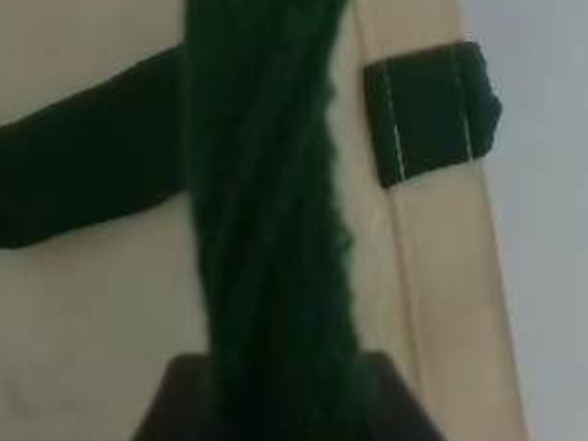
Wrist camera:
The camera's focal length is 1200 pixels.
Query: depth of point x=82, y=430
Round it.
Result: 0.40 m
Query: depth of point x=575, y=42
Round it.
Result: 0.47 m
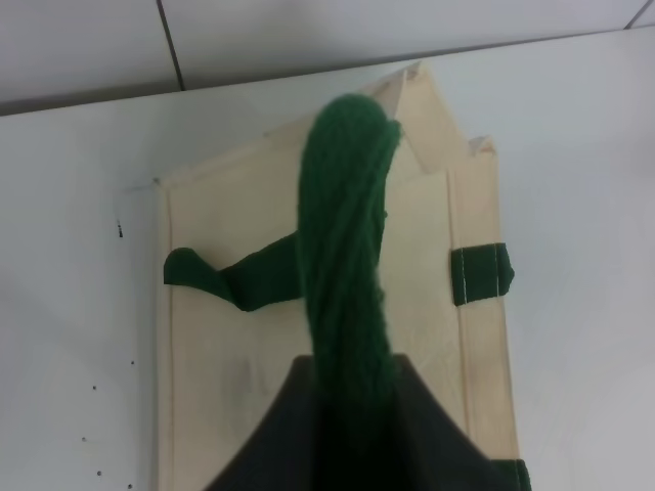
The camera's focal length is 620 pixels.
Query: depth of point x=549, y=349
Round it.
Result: 0.48 m
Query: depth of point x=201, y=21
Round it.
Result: 0.46 m
